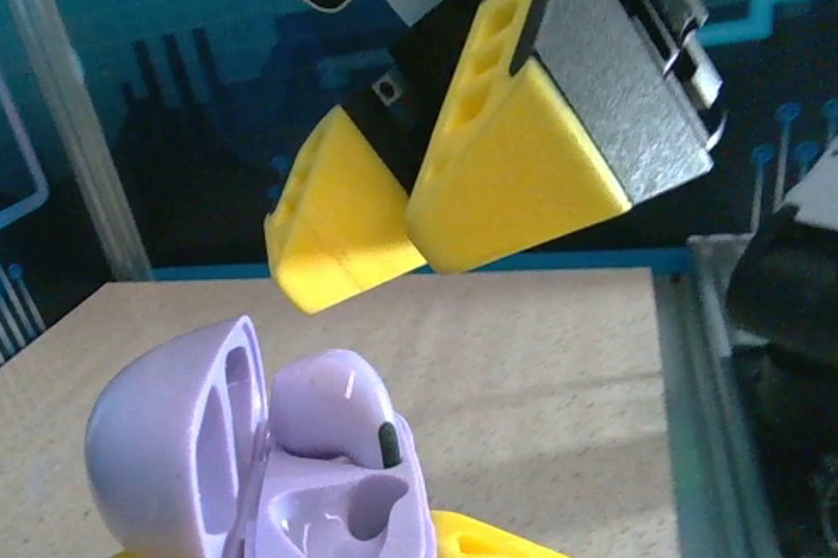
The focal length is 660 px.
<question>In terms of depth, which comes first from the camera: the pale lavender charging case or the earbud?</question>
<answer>the pale lavender charging case</answer>
